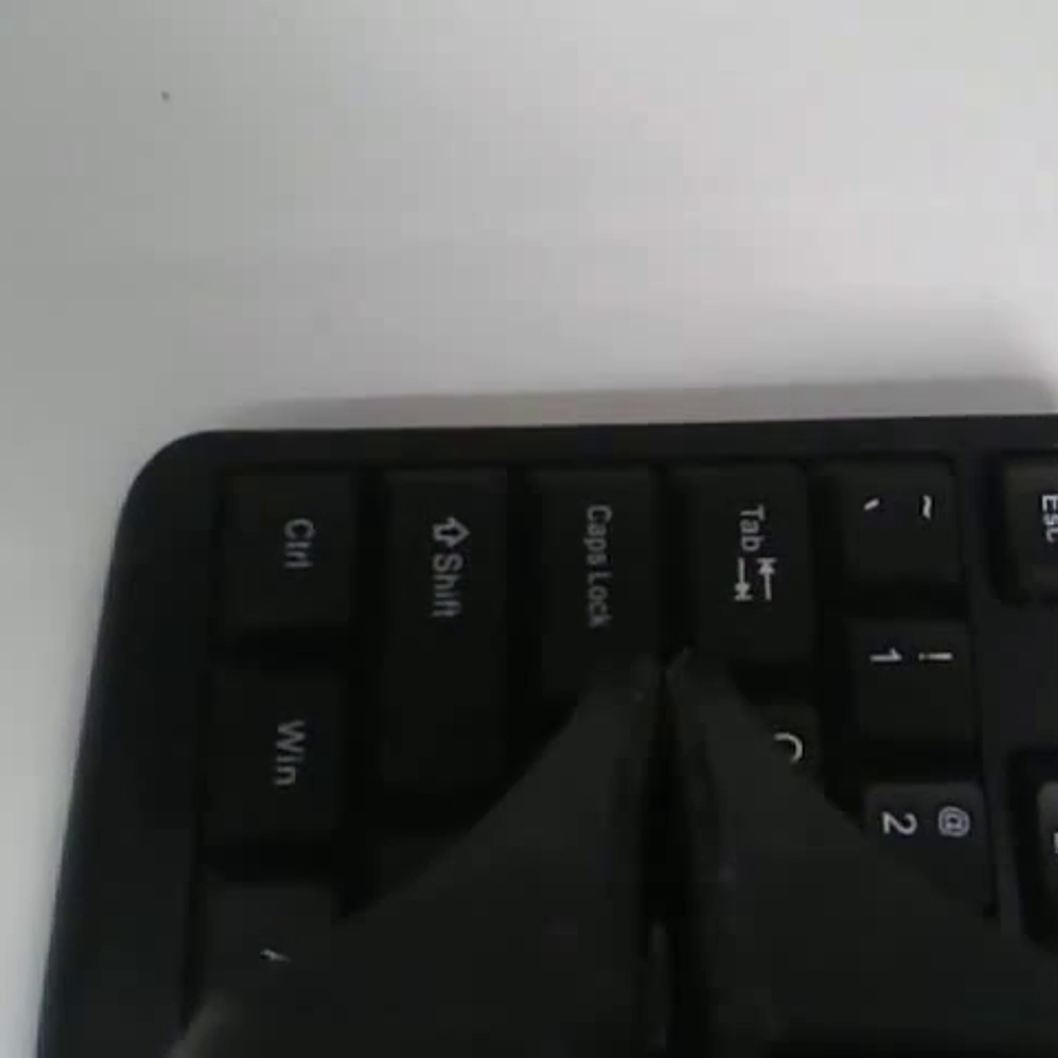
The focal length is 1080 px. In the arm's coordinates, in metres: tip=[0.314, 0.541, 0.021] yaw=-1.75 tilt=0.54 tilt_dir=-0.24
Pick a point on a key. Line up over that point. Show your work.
Key: at (748, 512)
Going straight down, the gripper lands at: (646, 770)
Error right in the picture: about 0.011 m
Error up in the picture: about 0.033 m
Picture right, in the arm's axes = (cos(yaw), sin(yaw)) = (cos(-1.75), sin(-1.75)) = (-0.178, -0.984)
Picture up, in the arm's axes = (-sin(yaw), cos(yaw)) = (0.984, -0.178)
Move = error right * picture right + error up * picture up = 0.011 * (-0.178, -0.984) + 0.033 * (0.984, -0.178) = (0.031, -0.017) m
Target = tip + move = (0.314, 0.541) + (0.031, -0.017) = (0.345, 0.524) m
Distance to move = sqrt(0.031^2 + (-0.017)^2) = 0.035 m
Lined up to begin with (within 0.02 m)? 0.035 >= 0.02, so no
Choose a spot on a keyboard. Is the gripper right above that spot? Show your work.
Keyboard: at (355, 622)
Going straight down, the gripper lands at: (646, 770)
Error right in the picture: about -0.037 m
Error up in the picture: about 0.019 m
Picture right, in the arm's axes = (cos(yaw), sin(yaw)) = (cos(-1.75), sin(-1.75)) = (-0.178, -0.984)
Picture up, in the arm's axes = (-sin(yaw), cos(yaw)) = (0.984, -0.178)
Move = error right * picture right + error up * picture up = -0.037 * (-0.178, -0.984) + 0.019 * (0.984, -0.178) = (0.025, 0.033) m
Target = tip + move = (0.314, 0.541) + (0.025, 0.033) = (0.339, 0.574) m
Distance to move = sqrt(0.025^2 + 0.033^2) = 0.041 m
Lined up (within 0.02 m)? 0.041 >= 0.02, so no
